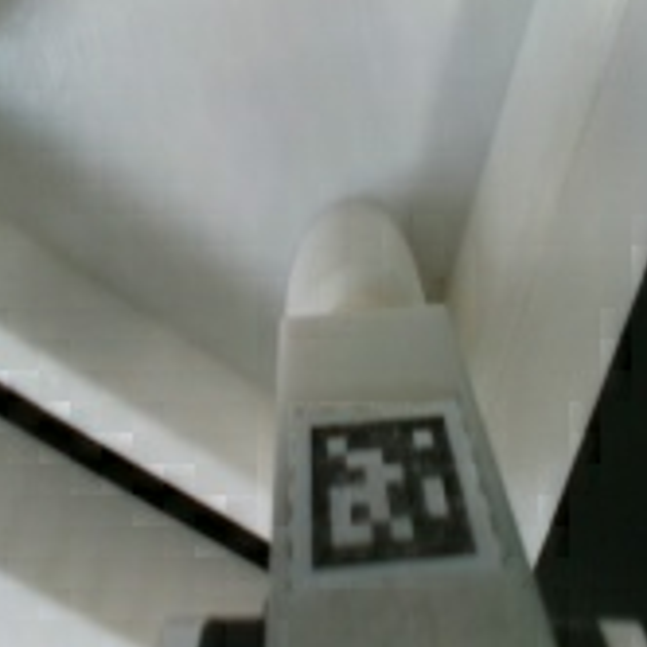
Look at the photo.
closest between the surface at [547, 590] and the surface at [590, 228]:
The surface at [590, 228]
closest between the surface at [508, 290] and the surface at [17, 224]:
The surface at [508, 290]
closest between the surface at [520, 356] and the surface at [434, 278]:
The surface at [520, 356]
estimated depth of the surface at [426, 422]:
8.5 cm
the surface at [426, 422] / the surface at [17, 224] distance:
10.3 cm
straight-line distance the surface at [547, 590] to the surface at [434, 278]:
6.4 cm
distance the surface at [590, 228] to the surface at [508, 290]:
1.7 cm
